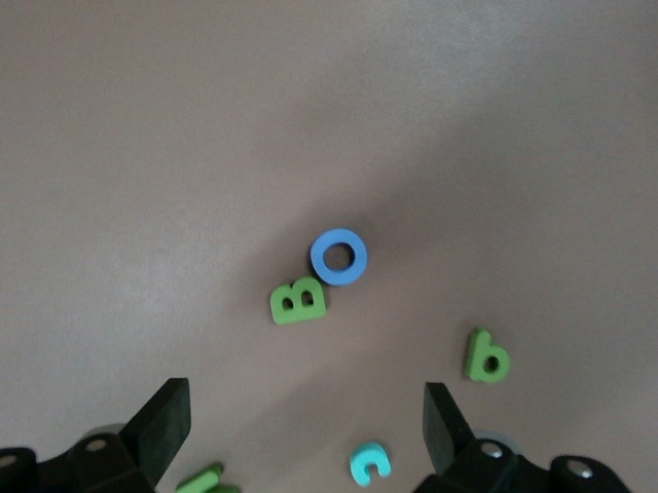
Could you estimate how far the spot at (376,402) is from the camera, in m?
0.255 meters.
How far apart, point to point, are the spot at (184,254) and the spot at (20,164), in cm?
10.0 centimeters.
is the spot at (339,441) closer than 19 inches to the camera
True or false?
True.
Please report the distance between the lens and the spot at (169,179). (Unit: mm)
225 millimeters.
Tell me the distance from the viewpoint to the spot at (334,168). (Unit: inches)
9.1 inches.
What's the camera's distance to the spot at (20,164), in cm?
21.8 centimeters.
